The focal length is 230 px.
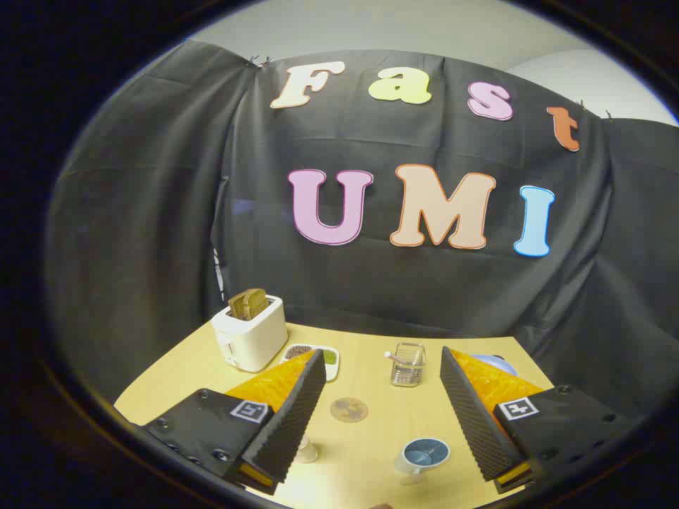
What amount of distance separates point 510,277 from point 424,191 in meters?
0.48

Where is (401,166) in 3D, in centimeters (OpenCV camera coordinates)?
(18.6, -32.9, 68.0)

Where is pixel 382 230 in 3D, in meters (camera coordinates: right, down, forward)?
(0.138, -0.093, 0.747)

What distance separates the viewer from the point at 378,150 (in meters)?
0.68

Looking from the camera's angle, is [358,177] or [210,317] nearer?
[358,177]

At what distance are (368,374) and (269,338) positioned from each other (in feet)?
0.90

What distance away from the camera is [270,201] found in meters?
0.81

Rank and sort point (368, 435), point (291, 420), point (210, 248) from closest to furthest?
point (291, 420)
point (368, 435)
point (210, 248)

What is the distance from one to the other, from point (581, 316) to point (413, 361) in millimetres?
826

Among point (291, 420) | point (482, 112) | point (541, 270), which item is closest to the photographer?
point (291, 420)

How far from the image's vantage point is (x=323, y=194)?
764 millimetres

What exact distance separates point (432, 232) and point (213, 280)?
0.93m

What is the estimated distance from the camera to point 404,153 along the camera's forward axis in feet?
2.18

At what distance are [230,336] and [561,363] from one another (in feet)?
4.30

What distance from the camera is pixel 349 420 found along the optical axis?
1.207ft

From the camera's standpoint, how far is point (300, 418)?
0.08 meters

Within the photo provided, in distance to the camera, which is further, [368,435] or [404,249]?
[404,249]

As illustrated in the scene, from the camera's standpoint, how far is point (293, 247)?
833 mm

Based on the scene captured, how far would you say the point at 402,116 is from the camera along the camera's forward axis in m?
0.63

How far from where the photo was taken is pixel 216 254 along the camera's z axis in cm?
90.8

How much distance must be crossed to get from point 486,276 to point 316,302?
25.24 inches

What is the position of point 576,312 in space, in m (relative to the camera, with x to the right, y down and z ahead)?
(0.988, 0.285, 0.563)
